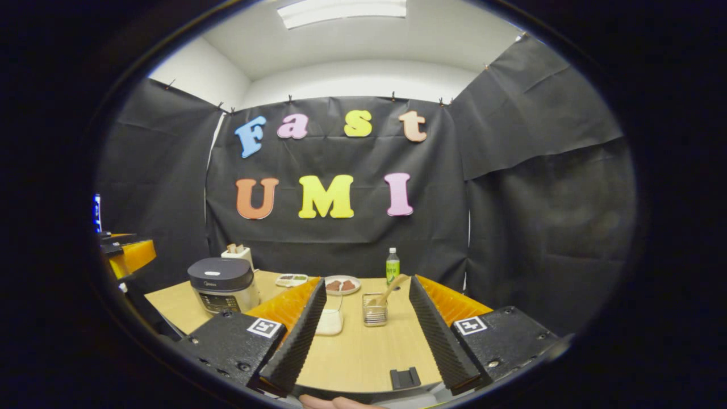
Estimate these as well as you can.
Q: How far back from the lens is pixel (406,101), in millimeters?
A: 1215 mm
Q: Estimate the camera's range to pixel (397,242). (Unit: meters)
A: 1.169 m
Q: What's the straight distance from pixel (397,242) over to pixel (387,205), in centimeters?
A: 28.4 cm
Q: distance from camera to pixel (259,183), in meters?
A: 1.121 m
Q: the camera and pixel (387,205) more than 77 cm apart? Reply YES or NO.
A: YES
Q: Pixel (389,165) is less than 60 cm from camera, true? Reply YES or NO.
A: NO
